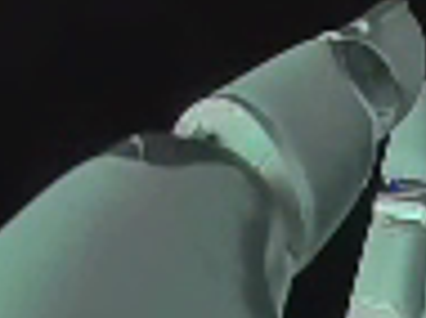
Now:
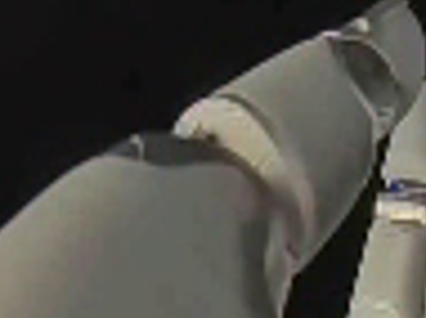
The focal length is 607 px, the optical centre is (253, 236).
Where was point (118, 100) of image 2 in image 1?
[124, 90]
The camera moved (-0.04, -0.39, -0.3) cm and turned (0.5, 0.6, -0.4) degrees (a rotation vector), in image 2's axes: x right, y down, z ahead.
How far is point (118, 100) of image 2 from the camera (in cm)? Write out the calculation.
In image 1: (124, 90)
Lens distortion: too large to triangulate
Estimated depth ≈ 71.9 cm
